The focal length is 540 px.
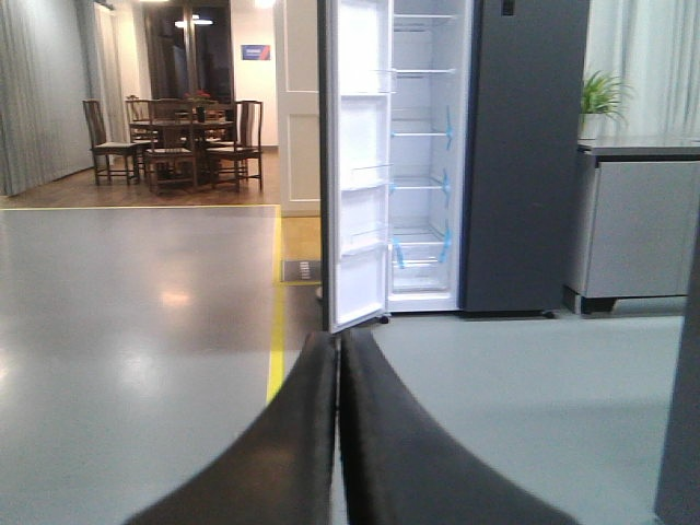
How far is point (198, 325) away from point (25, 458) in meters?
0.985

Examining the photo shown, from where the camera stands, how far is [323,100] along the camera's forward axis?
2.054 m

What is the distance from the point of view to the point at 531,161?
7.865 feet

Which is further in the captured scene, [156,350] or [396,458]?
[156,350]

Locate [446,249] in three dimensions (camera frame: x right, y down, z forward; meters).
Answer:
(0.515, 0.055, 2.583)

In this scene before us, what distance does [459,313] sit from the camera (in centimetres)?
261.5

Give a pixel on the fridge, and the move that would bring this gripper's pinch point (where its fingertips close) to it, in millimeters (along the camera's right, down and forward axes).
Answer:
(515, 153), offset (774, -402, 2262)

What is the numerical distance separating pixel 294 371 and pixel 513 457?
5.491 feet

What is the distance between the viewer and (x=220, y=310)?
8.828 feet

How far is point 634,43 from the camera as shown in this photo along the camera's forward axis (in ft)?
9.785

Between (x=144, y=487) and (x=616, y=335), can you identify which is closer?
(x=144, y=487)

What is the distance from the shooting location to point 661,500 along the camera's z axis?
131.4 centimetres

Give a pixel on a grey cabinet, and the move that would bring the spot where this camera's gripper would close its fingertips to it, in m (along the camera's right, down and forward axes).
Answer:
(634,223), offset (1.371, -0.099, 2.411)

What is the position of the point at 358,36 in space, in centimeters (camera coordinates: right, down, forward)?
(7.3, -76.9, 206.9)

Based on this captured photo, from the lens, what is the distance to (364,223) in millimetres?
2296

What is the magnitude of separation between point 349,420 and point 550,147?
2.508 meters

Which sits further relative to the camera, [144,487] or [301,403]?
[144,487]

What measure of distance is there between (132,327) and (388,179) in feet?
4.413

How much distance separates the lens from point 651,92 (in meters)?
3.068
